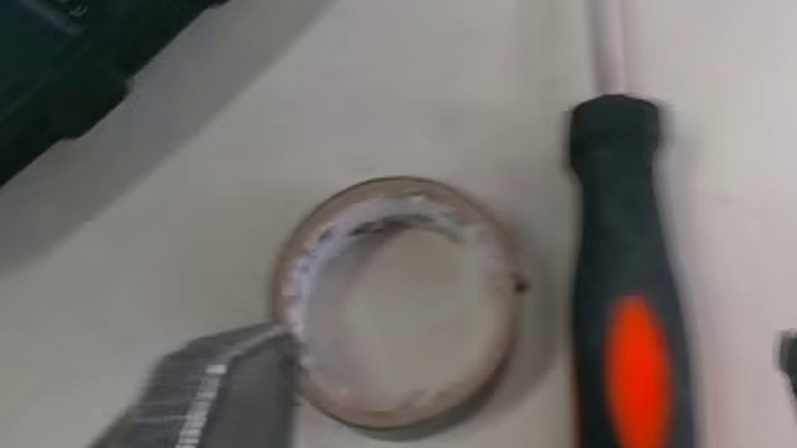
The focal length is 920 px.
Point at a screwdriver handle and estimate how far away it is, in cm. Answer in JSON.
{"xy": [629, 336], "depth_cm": 17.6}
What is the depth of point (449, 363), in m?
0.188
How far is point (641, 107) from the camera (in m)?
0.190
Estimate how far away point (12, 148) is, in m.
0.192
